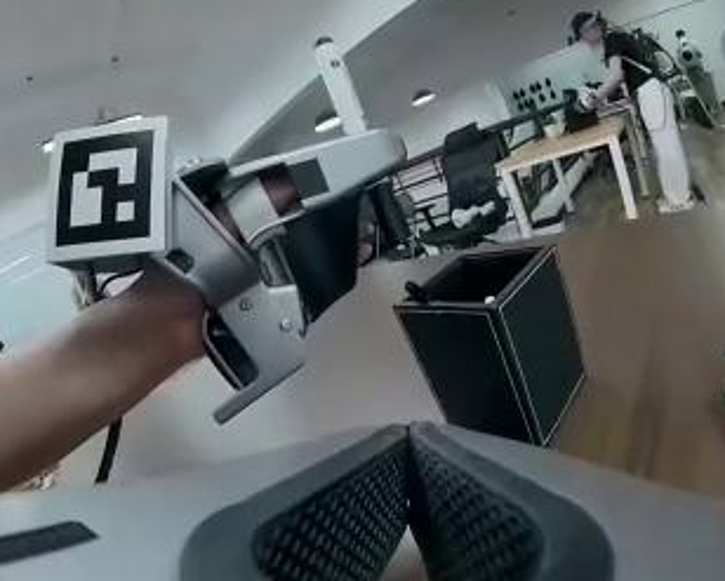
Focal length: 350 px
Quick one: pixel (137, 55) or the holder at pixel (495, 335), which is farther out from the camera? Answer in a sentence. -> Of the two, the holder at pixel (495, 335) and pixel (137, 55), the farther is pixel (137, 55).
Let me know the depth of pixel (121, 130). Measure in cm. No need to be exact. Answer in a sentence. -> The range from the camera to pixel (121, 130) is 14 cm.
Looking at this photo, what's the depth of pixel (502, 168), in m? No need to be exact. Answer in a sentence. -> In camera coordinates, pixel (502, 168) has a depth of 1.99 m.
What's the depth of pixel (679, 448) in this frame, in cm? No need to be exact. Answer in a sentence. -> From the lens, pixel (679, 448) is about 16 cm away.
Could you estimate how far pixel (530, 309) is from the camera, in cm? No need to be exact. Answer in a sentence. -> Pixel (530, 309) appears at a camera distance of 20 cm.
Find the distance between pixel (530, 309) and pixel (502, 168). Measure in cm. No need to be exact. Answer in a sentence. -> The real-world distance between pixel (530, 309) and pixel (502, 168) is approximately 209 cm.
